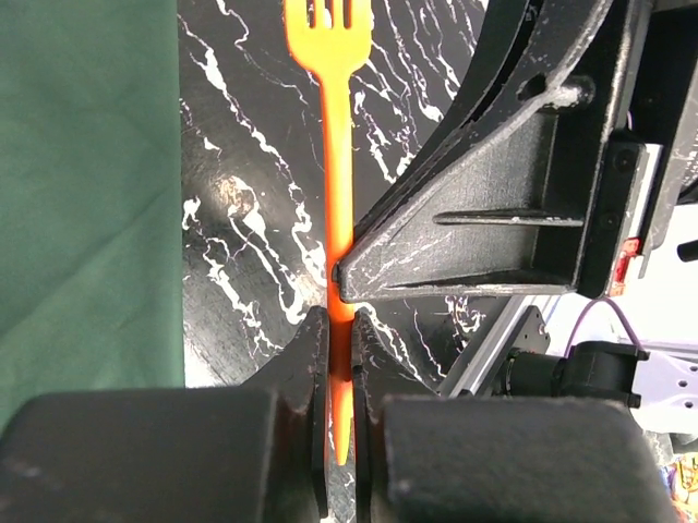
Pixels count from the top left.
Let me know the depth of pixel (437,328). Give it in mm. 448 millimetres
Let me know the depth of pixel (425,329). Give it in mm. 436 millimetres
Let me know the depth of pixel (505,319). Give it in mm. 530 millimetres
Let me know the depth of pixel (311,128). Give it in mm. 351 millimetres
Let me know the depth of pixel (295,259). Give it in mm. 338 millimetres
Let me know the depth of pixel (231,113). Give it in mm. 306 millimetres
